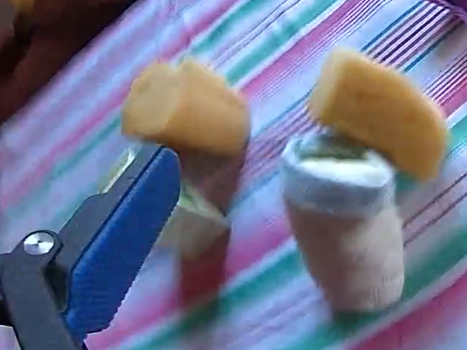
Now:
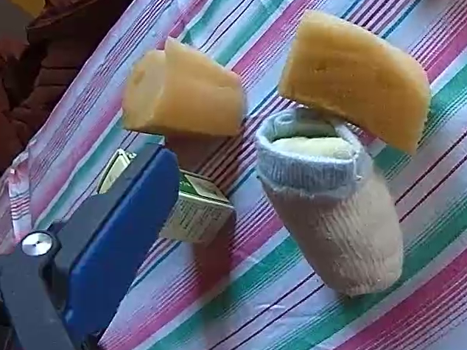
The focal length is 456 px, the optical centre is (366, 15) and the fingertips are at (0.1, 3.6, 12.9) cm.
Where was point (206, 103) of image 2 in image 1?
[214, 120]
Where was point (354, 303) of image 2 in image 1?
[350, 322]
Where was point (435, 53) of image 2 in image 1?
[444, 98]
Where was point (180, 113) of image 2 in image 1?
[190, 126]
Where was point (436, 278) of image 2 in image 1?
[431, 302]
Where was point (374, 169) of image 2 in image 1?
[394, 195]
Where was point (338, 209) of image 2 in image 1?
[359, 228]
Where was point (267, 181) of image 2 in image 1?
[293, 197]
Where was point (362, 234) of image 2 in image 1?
[376, 253]
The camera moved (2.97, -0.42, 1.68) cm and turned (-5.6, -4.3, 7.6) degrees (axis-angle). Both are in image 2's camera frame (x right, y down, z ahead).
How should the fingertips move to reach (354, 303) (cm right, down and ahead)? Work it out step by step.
Same point in image 1: (350, 322)
Lens distortion: too large to triangulate
Depth ≈ 18.0 cm
Right of the camera ≈ -0.5 cm
Down from the camera ≈ 13.3 cm
From the fingertips = (right, down, depth) - fingertips = (-0.5, 13.3, 18.0) - (0.1, 3.6, 12.9) = (-0.6, 9.7, 5.1) cm
Between the fingers? no
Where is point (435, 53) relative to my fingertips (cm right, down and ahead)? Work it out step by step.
Same point in image 1: (444, 98)
Lens distortion: small
Without the rotation = (444, 98) rotated by (5.6, 4.3, -7.6) degrees = (486, 40)
Shift in x = 486 - 435 = 51 px
Pixels from centre = 486 - 366 = 120 px
Depth = (focal length · move right - pixels from centre · move ahead) / shift = (456 · 2.97 - 120 · 1.68) / 51 = (1354.32 - 201.6) / 51 = 1152.72 / 51 = 22.6 cm
Right of the camera = (x - centre x) · depth / focal length = (435 - 366) · 22.6 / 456 = 3.4 cm
Down from the camera = (y - centre y) · depth / focal length = (53 - 15) · 22.6 / 456 = 1.9 cm
From the fingertips = (right, down, depth) - fingertips = (3.4, 1.9, 22.6) - (0.1, 3.6, 12.9) = (3.3, -1.7, 9.7) cm
Between the fingers? no
